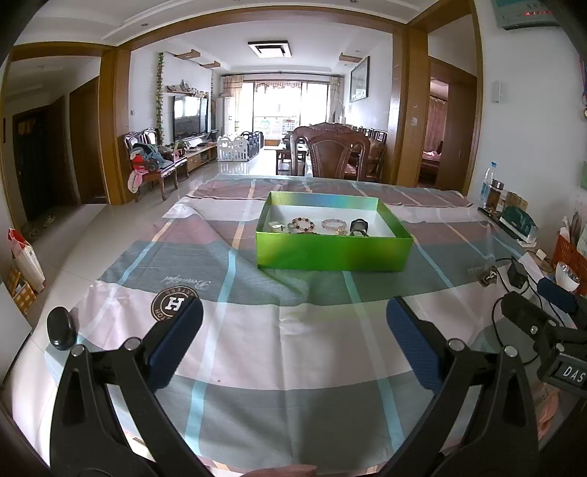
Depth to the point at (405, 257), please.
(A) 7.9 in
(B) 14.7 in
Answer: B
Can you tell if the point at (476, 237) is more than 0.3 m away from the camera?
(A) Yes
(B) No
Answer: A
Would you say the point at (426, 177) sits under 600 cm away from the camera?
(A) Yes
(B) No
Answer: A
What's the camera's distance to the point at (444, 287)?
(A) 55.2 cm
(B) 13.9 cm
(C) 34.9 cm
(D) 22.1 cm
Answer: C
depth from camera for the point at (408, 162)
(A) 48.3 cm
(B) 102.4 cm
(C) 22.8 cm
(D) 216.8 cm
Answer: D
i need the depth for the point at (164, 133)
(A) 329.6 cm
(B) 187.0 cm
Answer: A
